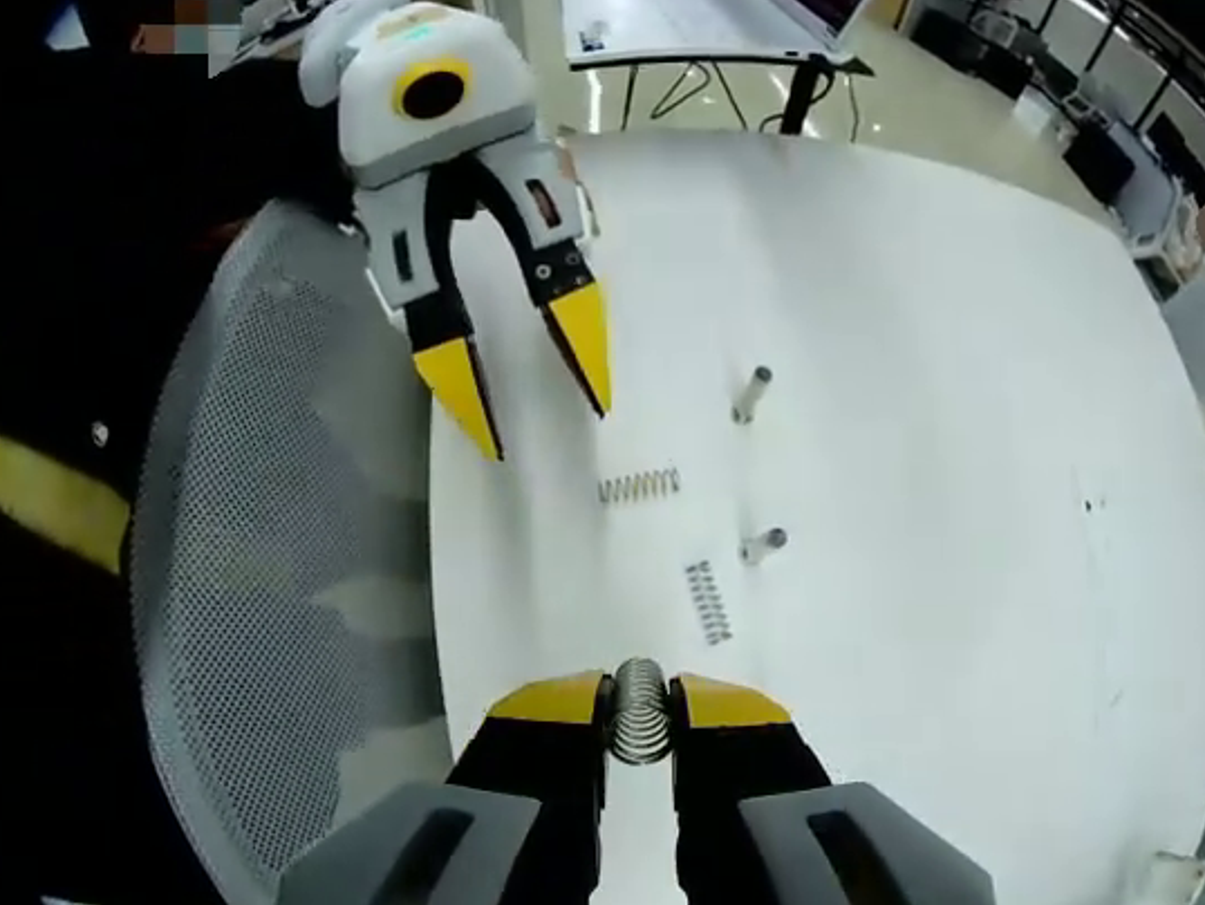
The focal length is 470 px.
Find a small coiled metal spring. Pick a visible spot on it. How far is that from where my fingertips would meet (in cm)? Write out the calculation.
Where the fingertips would meet: pixel (643, 686), depth ≈ 12.5 cm
Small coiled metal spring: pixel (704, 585), depth ≈ 29.0 cm
Forward = object depth - fingertip depth = 29.0 - 12.5 = 16.5 cm
Right of the fingertips ≈ 4.3 cm
Down from the fingertips ≈ 1.1 cm
Straight-line distance = sqrt(forward^2 + right^2 + down^2) = sqrt(16.5^2 + 4.3^2 + 1.1^2) = 17.1 cm
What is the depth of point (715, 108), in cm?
162.5
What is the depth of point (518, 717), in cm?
8.4
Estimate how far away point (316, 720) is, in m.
0.203
